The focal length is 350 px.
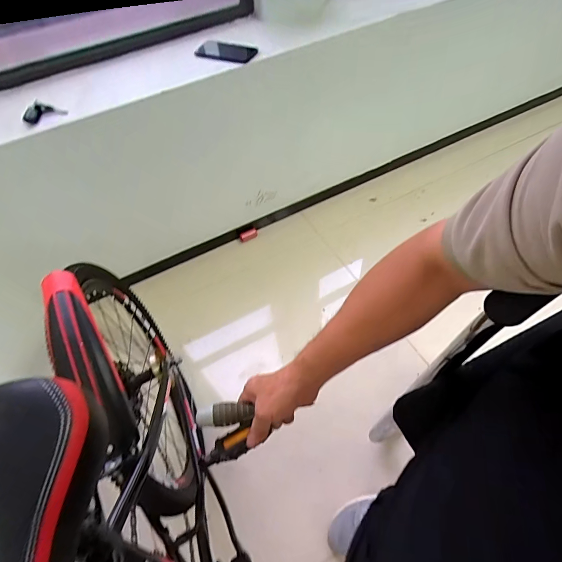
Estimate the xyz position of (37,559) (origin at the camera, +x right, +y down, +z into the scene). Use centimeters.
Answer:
(-16.6, 19.0, 23.7)

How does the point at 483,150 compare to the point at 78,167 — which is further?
the point at 483,150

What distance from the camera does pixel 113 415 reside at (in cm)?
47.0

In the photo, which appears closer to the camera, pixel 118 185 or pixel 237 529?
pixel 237 529

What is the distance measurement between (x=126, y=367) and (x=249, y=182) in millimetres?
673

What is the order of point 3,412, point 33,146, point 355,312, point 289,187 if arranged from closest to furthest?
point 3,412, point 355,312, point 33,146, point 289,187

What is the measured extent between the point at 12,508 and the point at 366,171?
130.1cm

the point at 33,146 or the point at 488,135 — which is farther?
the point at 488,135

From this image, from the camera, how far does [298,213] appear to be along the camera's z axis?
4.150 ft

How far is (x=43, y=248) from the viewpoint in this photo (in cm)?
95.3

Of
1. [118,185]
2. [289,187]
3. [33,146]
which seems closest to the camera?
[33,146]

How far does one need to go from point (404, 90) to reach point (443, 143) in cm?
55.3

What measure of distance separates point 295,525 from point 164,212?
0.955 meters

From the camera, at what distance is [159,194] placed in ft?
3.517

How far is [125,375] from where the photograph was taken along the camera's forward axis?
0.717 metres

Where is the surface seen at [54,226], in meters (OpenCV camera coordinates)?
(-0.632, -0.153, 0.971)

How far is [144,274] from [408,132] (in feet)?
3.343

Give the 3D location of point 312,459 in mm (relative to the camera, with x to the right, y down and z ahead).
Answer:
(81, 463, 900)

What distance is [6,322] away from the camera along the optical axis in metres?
0.925

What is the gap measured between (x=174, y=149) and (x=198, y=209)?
25.3cm

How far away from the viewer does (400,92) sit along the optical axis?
0.925m

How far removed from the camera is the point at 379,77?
0.748 meters

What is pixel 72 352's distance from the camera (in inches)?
18.45
